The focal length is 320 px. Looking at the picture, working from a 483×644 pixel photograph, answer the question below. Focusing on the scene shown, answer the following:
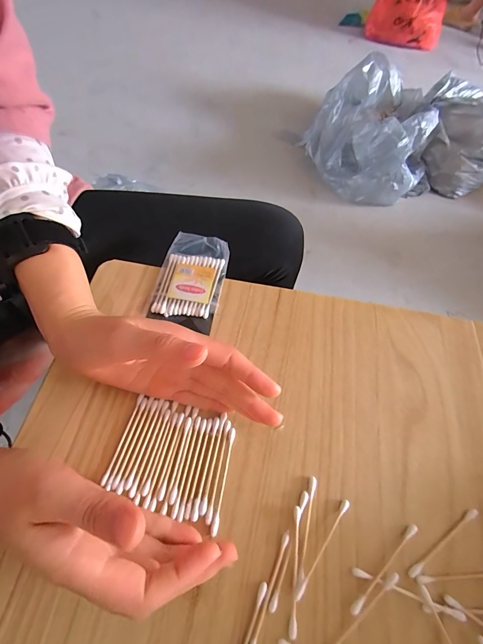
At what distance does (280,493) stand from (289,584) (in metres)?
0.052

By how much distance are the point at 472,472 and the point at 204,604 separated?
220 millimetres

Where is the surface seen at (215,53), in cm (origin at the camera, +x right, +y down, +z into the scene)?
(-13.4, -137.6, 164.5)

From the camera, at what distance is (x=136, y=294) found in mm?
315

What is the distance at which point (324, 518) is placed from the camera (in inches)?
9.14

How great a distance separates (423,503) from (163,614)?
195 mm

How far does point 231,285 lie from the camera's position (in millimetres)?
330

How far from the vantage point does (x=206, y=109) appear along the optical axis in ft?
4.995

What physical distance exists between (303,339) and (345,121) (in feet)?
3.883

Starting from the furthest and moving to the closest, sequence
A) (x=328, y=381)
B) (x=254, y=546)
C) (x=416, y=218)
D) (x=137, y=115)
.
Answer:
(x=137, y=115)
(x=416, y=218)
(x=328, y=381)
(x=254, y=546)

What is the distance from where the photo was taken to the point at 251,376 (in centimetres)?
22.5

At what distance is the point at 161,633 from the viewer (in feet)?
0.644

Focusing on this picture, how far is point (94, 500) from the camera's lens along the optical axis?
6.18 inches

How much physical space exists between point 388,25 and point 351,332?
219.6 cm

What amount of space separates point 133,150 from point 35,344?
43.53 inches

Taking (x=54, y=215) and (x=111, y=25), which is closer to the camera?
(x=54, y=215)

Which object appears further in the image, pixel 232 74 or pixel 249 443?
pixel 232 74

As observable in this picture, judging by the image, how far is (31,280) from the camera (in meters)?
0.231

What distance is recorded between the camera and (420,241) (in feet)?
3.856

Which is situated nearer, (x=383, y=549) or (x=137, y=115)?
(x=383, y=549)

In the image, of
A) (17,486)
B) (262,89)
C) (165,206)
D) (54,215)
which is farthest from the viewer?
(262,89)

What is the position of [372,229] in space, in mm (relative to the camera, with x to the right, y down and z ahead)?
(462, -323, 1127)

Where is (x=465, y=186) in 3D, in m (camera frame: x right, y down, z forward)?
(0.820, -0.497, 1.173)
